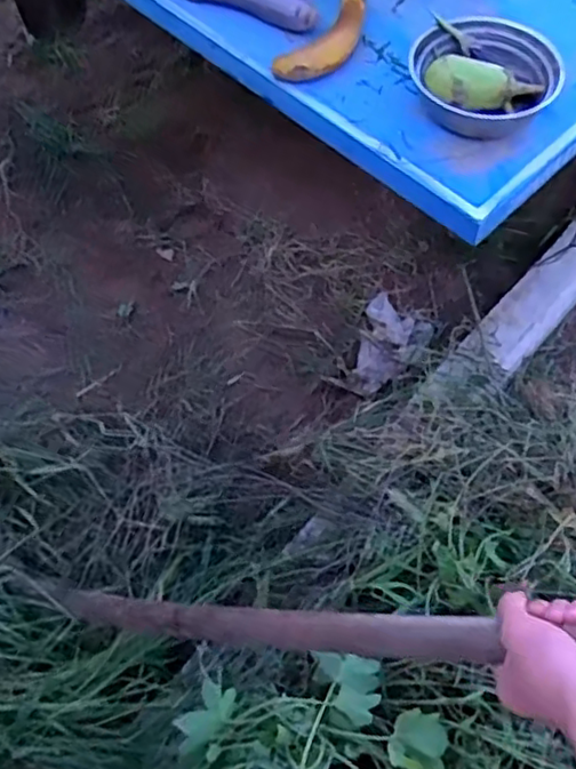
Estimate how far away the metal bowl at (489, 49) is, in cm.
107.7
